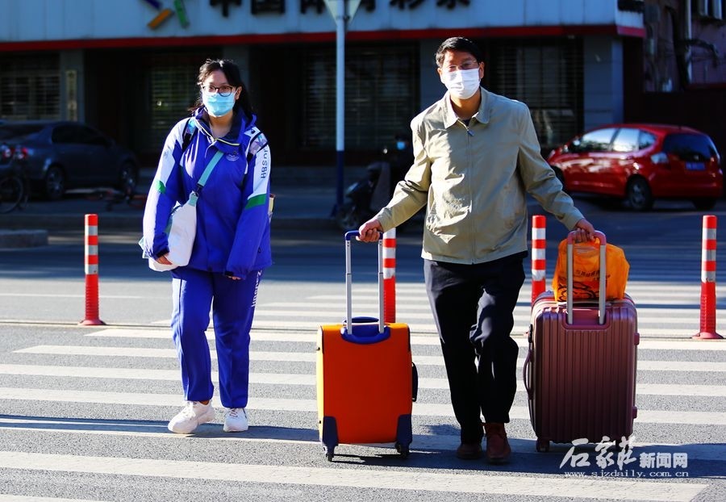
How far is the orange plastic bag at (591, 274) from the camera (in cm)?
639.1
